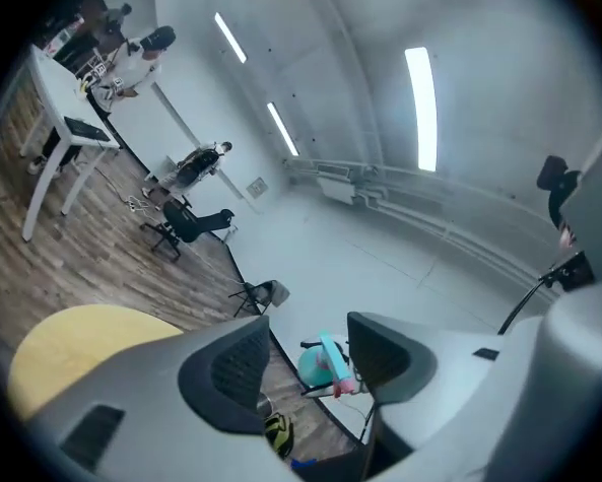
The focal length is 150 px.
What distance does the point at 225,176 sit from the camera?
4.311m

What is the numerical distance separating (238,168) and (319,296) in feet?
14.381

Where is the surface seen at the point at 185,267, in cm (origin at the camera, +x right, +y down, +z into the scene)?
(-185.3, 42.6, 214.4)

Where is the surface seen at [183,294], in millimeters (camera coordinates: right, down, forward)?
(-1505, 688, 1656)

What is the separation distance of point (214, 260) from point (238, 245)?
1.466 meters

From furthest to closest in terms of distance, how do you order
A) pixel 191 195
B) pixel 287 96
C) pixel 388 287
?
1. pixel 191 195
2. pixel 287 96
3. pixel 388 287

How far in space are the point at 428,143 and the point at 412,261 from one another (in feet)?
6.319

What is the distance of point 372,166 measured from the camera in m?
2.258

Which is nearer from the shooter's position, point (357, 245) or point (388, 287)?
point (388, 287)

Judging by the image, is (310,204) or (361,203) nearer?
(361,203)

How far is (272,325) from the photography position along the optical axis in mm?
2764

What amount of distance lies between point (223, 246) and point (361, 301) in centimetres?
453.4

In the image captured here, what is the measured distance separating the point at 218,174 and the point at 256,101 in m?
2.492

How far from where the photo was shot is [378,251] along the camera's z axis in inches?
108.71

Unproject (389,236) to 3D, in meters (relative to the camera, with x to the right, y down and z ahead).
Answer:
(1.779, -0.078, 2.821)

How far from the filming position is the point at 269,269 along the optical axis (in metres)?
3.678

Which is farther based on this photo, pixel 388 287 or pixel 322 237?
pixel 322 237

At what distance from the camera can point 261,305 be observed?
9.949 ft

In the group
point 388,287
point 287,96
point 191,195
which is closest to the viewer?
point 388,287

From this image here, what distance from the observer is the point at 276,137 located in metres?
4.294

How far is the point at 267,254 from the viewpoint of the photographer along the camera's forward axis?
13.229ft

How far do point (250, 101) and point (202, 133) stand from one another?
5.710 feet

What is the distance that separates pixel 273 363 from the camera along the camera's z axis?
79.90 inches
